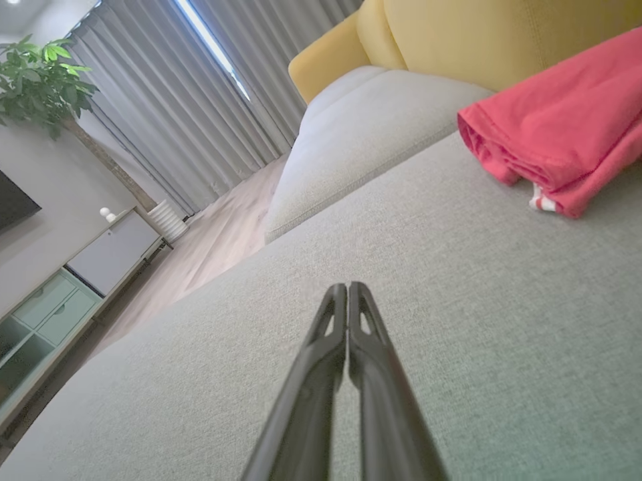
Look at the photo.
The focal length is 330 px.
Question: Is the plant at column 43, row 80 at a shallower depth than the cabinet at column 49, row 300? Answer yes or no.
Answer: no

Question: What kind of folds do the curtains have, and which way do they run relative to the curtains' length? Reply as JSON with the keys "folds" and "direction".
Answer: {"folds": "long pleats", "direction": "lengthwise"}

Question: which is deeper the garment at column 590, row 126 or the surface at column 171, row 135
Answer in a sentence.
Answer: The surface at column 171, row 135 lies farther out.

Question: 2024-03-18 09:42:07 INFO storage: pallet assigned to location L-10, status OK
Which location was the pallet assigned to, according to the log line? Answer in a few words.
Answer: L-10

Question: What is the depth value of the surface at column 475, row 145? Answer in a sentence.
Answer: It's roughly 293 millimeters from the lens.

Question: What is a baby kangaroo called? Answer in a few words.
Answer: A joey

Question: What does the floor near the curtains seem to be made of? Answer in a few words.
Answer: Wood or wood-look planks

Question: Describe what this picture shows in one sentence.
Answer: A tilted view of a living room shows a gripper over a light grey sofa seat with a folded red cloth item on it, and curtains, a tall plant and a low cabinet in the background.

